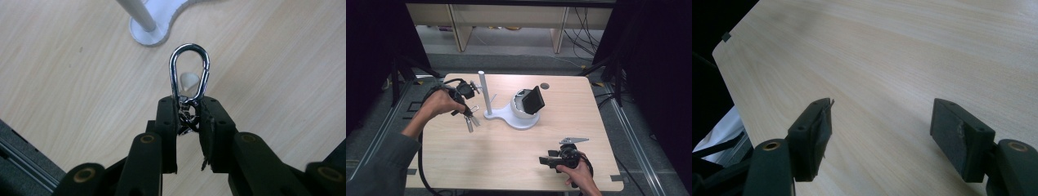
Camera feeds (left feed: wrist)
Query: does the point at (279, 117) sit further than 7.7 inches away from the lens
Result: Yep.
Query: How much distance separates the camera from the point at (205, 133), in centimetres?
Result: 9.0 centimetres.
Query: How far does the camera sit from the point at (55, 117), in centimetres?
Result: 29.8 centimetres.
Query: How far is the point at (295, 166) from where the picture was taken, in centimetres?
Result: 26.3 centimetres.
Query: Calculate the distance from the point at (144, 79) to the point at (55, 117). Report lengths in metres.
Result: 0.168 metres.
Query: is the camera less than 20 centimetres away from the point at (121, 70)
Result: Nope.
